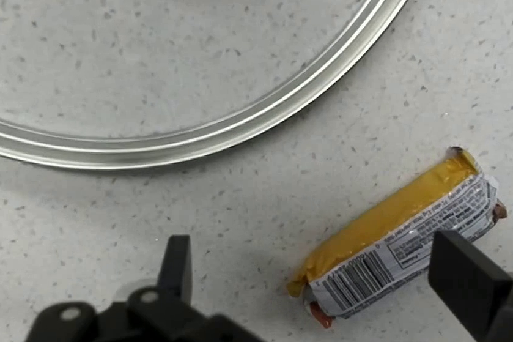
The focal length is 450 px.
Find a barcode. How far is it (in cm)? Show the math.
Location: (360, 278)
Edges: (332, 297), (383, 262)
Size in pixels = √((383 − 332)² + (297 − 262)²) = 62 px
Real size ≈ 3.2 cm
Depth = focal length × real size ÷ size in pixels = 450 × 3.2 ÷ 62 = 23.2 cm
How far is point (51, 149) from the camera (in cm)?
20.8
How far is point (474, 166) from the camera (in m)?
0.23
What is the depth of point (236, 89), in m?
0.21
